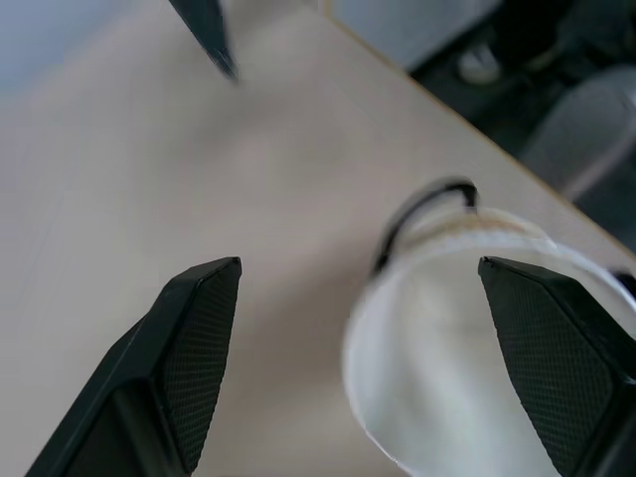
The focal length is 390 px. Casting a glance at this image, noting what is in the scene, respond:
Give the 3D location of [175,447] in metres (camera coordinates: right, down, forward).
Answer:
(-0.023, 0.034, 0.064)

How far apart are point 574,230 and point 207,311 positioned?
23.5 cm

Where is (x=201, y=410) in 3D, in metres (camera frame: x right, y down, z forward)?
(-0.022, 0.032, 0.072)

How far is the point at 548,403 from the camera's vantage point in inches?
2.90

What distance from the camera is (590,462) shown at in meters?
0.06

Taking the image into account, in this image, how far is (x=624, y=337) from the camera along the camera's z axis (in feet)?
0.20

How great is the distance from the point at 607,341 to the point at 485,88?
106.5cm

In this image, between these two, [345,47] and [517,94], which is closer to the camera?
[345,47]

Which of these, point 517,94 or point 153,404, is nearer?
point 153,404

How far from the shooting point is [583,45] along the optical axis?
3.093 ft

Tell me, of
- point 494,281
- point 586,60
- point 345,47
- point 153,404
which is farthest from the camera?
point 586,60

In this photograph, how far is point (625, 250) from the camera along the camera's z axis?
21.3 cm

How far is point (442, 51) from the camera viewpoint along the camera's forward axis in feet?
3.17

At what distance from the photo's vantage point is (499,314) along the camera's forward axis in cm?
9.5

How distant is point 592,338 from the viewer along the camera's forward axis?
6.2cm

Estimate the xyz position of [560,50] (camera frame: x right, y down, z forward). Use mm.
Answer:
(599, -469, 952)

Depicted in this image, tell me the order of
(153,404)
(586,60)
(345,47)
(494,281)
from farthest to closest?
1. (586,60)
2. (345,47)
3. (494,281)
4. (153,404)

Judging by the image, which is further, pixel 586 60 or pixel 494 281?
pixel 586 60

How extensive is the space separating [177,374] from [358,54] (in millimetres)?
359

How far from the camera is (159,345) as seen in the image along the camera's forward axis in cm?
6.1

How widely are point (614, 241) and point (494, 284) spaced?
0.573 feet

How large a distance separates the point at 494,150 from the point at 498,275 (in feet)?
0.72

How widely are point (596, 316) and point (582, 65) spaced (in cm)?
114.1
